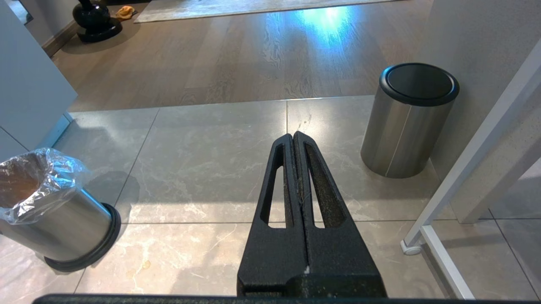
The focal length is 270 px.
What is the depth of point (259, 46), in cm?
151.3
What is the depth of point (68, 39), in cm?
180.0
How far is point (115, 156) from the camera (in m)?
1.060
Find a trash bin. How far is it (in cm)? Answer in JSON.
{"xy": [417, 90], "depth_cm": 72.1}
